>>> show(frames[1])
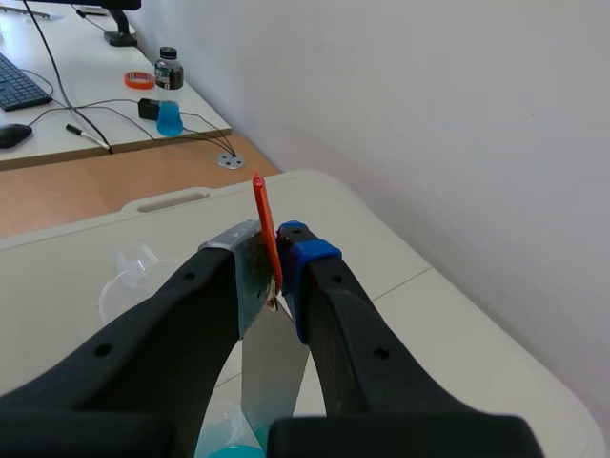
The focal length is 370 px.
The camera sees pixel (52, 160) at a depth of 86.1 cm.
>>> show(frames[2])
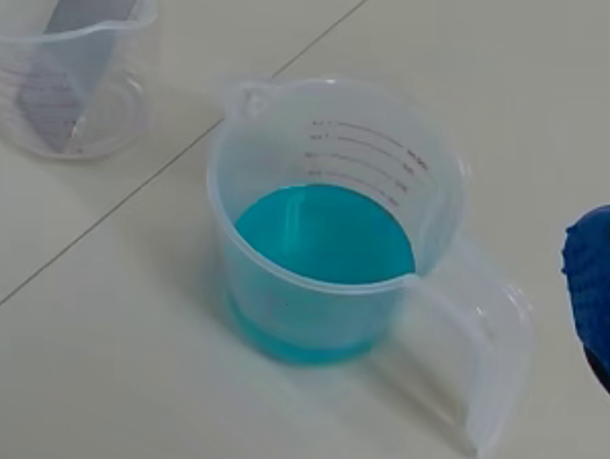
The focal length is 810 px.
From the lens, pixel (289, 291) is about 27.5 cm away.
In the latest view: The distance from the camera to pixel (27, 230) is 35.9 cm.
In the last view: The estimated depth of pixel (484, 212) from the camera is 38.8 cm.
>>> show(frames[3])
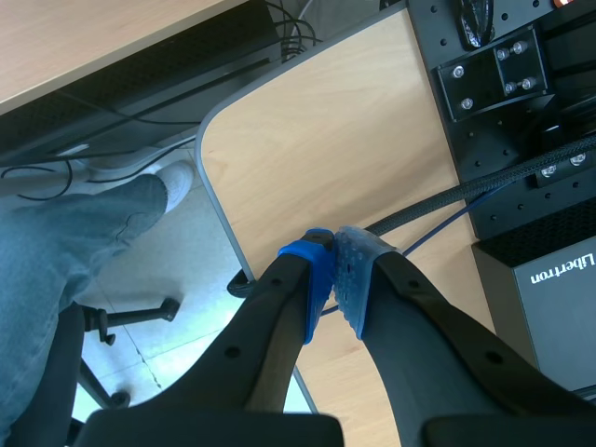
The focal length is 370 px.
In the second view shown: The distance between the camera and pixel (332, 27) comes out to 45.2 cm.
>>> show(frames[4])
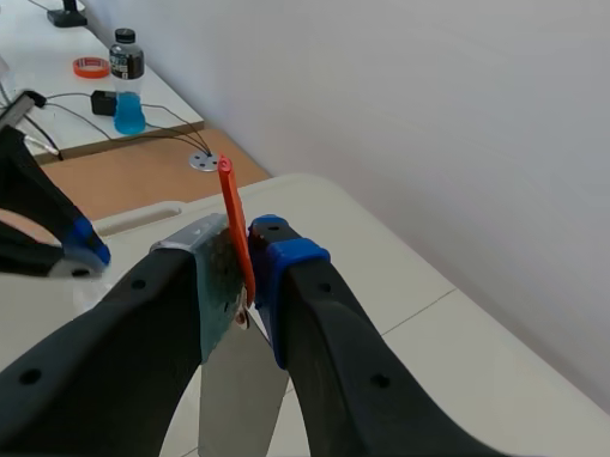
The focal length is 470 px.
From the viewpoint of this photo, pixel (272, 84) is 93.1 cm away.
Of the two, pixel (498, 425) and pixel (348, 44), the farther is pixel (348, 44).
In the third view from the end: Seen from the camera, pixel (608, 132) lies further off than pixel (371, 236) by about 7.8 cm.
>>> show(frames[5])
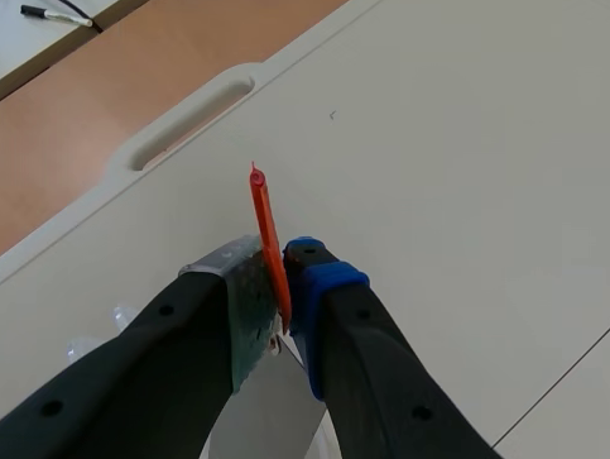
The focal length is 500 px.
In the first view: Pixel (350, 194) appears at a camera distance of 64.1 cm.
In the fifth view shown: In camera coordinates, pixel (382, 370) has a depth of 7.3 cm.
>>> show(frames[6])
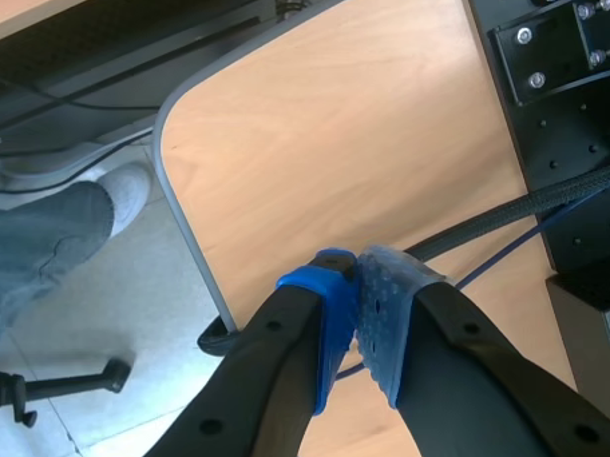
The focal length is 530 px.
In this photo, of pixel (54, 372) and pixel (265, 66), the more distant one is pixel (54, 372).
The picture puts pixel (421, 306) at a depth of 9.9 cm.
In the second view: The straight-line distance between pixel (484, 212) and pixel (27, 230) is 21.3 cm.
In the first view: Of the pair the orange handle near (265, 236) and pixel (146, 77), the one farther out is pixel (146, 77).
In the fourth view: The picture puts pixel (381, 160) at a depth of 78.1 cm.
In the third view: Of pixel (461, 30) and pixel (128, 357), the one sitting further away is pixel (128, 357).
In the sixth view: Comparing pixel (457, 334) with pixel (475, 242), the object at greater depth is pixel (475, 242).
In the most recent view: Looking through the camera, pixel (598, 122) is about 37.1 cm away.
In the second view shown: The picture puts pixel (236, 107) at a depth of 30.2 cm.
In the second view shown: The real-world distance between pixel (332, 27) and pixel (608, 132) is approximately 16.2 cm.
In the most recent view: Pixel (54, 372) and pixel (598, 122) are 118.3 cm apart.
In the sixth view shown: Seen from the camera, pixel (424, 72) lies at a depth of 36.9 cm.
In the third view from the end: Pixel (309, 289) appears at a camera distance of 9.1 cm.
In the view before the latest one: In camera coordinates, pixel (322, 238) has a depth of 29.1 cm.
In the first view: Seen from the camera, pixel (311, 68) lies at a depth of 82.3 cm.
